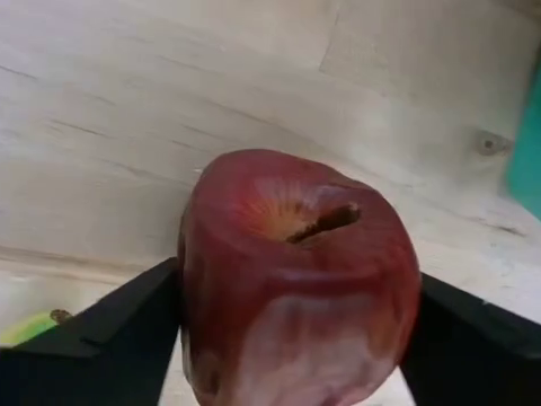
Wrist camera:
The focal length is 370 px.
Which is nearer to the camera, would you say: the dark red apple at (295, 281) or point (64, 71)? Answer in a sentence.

In this photo, of the dark red apple at (295, 281) and point (64, 71), the one closer to the camera is the dark red apple at (295, 281).

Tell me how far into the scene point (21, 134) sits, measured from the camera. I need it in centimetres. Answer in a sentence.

Point (21, 134) is at a depth of 9.4 cm.

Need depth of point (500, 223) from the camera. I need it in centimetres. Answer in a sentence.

Measured from the camera, point (500, 223) is 14.9 cm away.

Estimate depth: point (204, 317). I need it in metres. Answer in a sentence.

In this image, the depth of point (204, 317) is roughly 0.075 m.

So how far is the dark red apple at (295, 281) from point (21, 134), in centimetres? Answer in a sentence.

The real-world distance between the dark red apple at (295, 281) and point (21, 134) is approximately 8.4 cm.

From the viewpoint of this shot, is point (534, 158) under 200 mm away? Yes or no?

yes

